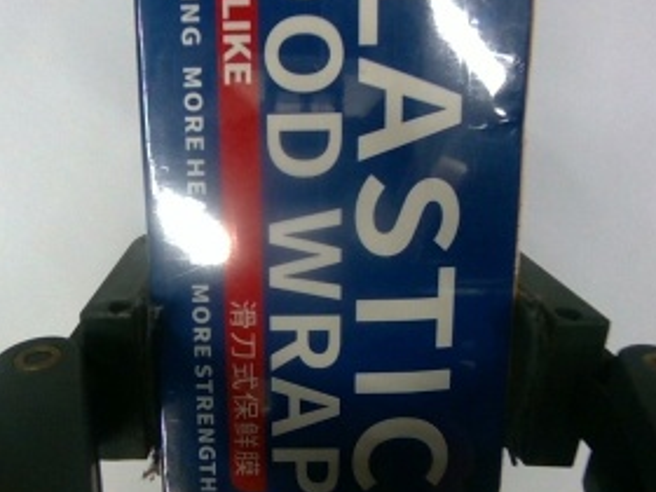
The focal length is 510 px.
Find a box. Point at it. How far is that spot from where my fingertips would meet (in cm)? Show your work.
Where the fingertips would meet: at (306, 272), depth ≈ 11.2 cm
Box: at (333, 71), depth ≈ 7.2 cm
Ahead = object depth - fingertip depth = 7.2 - 11.2 = -4.0 cm
Right of the fingertips ≈ 0.1 cm
Down from the fingertips ≈ -3.1 cm
Straight-line distance = sqrt(ahead^2 + right^2 + down^2) = sqrt((-4.0)^2 + 0.1^2 + (-3.1)^2) = 5.1 cm
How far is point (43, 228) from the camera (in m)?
0.217
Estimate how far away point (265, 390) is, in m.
0.079
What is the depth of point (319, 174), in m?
0.074
